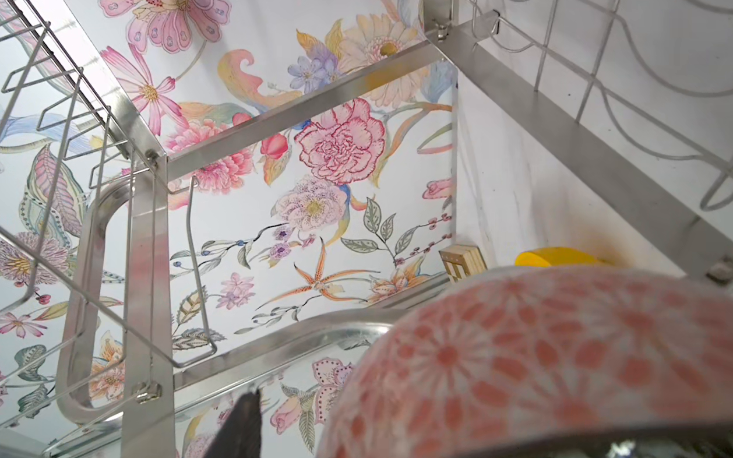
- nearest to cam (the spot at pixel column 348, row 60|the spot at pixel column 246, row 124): spot at pixel column 246, row 124
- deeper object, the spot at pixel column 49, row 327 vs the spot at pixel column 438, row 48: spot at pixel column 49, row 327
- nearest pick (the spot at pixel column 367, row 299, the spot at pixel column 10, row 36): spot at pixel column 10, row 36
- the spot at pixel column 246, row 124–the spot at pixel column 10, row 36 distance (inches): 9.7
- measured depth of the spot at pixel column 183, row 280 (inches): 25.0
